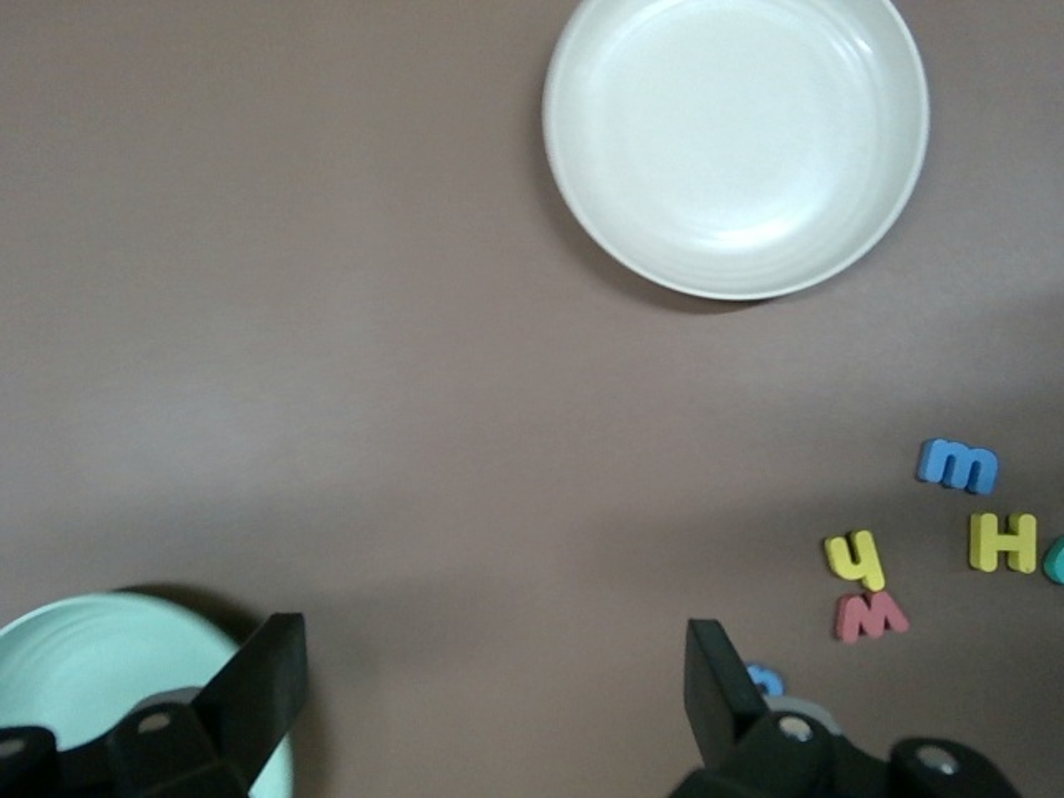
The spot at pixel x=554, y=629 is 0 mm above the work surface.
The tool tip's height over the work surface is 198 mm.
